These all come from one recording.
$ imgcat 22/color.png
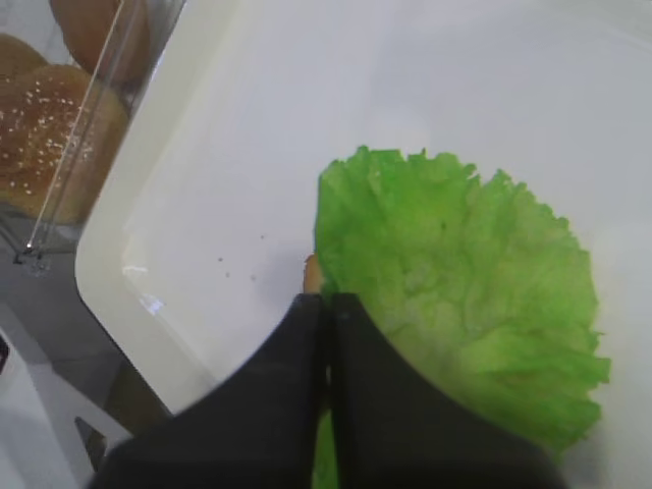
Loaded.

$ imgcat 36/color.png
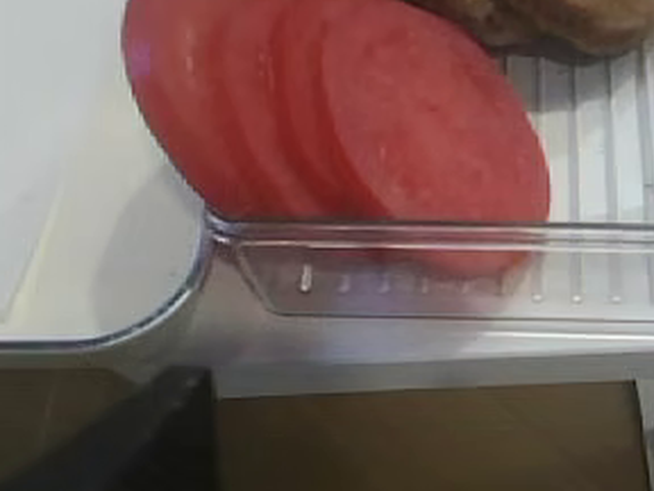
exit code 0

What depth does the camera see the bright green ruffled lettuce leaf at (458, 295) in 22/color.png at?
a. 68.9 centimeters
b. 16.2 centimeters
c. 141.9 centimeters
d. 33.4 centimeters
b
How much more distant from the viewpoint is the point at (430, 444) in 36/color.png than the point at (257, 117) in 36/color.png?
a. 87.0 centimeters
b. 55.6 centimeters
a
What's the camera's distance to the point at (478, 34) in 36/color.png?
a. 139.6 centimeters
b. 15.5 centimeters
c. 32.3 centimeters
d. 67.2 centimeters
c
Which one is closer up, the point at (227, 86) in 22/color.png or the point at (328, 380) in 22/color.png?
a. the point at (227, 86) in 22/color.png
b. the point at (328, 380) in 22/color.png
b
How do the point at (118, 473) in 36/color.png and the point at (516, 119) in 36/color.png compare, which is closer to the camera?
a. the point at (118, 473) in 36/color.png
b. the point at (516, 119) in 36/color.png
a
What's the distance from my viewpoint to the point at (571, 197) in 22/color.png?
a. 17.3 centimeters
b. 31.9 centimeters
a
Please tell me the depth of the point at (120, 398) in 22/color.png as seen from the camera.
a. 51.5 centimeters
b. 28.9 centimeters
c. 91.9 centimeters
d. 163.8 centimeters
b
